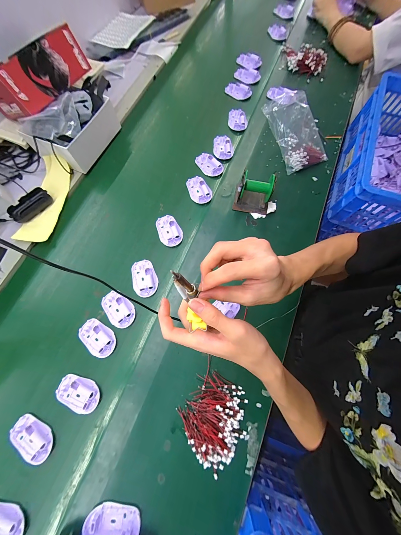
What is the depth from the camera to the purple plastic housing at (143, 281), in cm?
48.8
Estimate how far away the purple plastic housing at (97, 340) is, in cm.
44.5
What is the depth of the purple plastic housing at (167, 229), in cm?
51.9
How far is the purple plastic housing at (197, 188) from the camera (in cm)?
56.5
